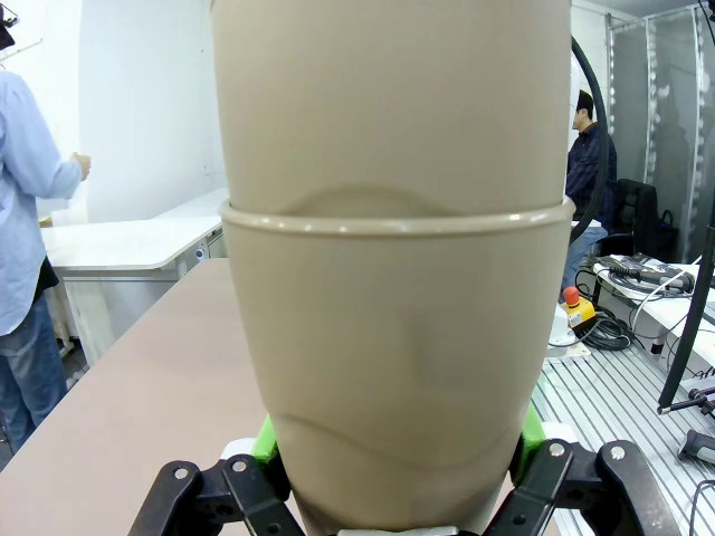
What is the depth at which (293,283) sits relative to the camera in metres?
0.068

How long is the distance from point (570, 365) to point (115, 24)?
8.179 ft

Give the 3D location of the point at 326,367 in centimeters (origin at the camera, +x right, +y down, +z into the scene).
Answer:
(-0.6, 1.7, 7.2)

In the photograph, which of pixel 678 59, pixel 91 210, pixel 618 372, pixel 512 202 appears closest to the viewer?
pixel 512 202

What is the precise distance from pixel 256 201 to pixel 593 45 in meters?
4.584

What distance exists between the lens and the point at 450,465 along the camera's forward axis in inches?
3.17

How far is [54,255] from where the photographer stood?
1120 mm

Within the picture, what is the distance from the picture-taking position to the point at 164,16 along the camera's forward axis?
2097 millimetres

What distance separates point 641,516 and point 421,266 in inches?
2.88

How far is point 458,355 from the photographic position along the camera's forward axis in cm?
6.9

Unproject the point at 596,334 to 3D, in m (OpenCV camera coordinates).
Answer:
(0.573, 0.140, 0.861)

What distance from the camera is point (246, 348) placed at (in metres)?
0.603

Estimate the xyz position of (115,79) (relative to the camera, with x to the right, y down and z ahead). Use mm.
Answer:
(-1308, -1056, 1715)

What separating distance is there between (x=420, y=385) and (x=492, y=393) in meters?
0.016

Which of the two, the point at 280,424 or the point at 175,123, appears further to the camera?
the point at 175,123

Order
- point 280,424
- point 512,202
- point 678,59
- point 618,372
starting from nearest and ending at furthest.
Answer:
point 512,202 < point 280,424 < point 618,372 < point 678,59

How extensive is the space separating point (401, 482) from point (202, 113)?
3.431 metres

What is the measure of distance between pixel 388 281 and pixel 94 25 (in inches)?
89.57

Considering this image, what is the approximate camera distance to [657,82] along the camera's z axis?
2.592 m

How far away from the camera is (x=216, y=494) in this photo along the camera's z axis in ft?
0.283

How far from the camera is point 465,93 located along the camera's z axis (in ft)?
0.176

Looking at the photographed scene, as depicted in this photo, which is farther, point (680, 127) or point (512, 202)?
point (680, 127)

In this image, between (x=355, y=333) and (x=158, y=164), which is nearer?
(x=355, y=333)
